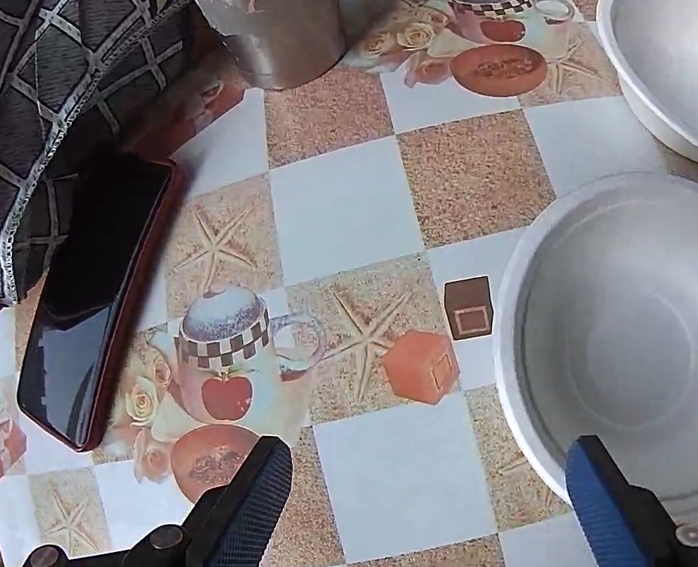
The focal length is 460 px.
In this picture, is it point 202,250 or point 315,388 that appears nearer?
point 315,388

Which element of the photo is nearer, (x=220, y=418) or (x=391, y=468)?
(x=391, y=468)

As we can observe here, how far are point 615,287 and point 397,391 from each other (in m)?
0.10

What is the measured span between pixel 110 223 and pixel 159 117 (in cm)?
7.7

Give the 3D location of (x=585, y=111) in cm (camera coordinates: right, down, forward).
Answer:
(11.8, -9.3, 20.6)

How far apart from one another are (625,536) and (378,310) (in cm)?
14.4

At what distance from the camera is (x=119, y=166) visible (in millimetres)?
244

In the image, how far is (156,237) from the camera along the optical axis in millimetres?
232

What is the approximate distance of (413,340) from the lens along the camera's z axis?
0.19 m

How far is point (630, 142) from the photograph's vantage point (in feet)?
0.64

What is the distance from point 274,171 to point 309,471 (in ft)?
0.47

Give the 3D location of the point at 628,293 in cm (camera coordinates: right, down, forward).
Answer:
(12.0, 0.3, 17.3)

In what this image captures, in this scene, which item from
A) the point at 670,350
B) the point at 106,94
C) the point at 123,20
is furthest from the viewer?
the point at 106,94

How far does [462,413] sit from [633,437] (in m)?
0.08

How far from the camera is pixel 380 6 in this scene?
0.26 meters

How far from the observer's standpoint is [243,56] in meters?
0.22

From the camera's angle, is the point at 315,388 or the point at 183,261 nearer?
the point at 315,388

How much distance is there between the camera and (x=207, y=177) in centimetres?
23.9

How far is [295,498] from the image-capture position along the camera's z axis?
0.18m

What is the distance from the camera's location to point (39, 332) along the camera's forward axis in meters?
0.23

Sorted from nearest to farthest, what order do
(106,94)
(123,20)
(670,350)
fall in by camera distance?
(670,350) < (123,20) < (106,94)

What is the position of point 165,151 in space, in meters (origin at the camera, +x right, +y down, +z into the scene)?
(-0.111, -0.079, 0.253)

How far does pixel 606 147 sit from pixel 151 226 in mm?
235
